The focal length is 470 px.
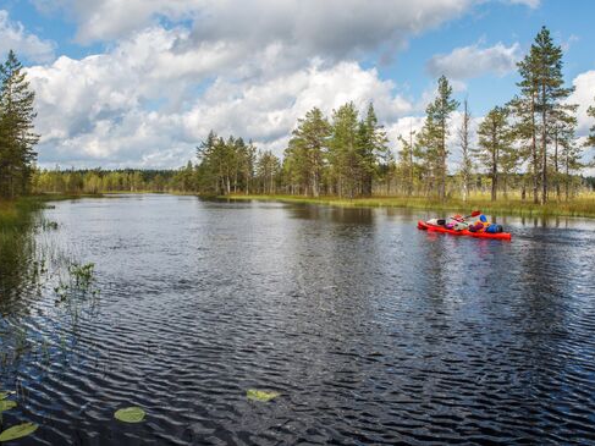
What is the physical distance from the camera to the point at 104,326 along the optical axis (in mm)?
13672

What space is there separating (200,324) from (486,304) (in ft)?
31.2

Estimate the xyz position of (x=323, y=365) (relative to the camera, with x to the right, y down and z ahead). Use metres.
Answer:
(0.59, 3.24, 10.53)

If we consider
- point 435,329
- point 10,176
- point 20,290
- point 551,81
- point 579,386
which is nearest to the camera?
point 579,386

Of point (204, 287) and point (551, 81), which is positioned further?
point (551, 81)

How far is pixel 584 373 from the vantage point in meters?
9.87

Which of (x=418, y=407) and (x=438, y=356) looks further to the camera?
(x=438, y=356)

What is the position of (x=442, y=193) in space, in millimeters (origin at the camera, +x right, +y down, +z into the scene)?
(22658, -4550, 71419)

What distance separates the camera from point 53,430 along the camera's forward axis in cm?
783

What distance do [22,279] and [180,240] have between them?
15.4 metres

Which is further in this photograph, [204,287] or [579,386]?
[204,287]

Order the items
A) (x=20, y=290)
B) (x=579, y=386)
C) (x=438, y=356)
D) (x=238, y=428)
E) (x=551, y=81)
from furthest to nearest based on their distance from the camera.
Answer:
(x=551, y=81)
(x=20, y=290)
(x=438, y=356)
(x=579, y=386)
(x=238, y=428)

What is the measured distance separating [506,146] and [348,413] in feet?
238

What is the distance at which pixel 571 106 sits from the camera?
58097mm

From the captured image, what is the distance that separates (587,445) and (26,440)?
28.9 ft

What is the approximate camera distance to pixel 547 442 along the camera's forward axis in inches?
282

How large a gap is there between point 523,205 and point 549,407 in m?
55.3

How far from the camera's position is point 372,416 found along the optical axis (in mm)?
8106

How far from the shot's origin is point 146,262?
25.1 m

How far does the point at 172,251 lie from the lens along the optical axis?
29377 millimetres

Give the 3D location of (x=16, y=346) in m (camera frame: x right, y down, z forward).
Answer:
(-6.90, 3.04, 11.85)

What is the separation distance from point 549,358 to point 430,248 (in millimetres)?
18568

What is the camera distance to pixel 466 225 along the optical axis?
3712cm
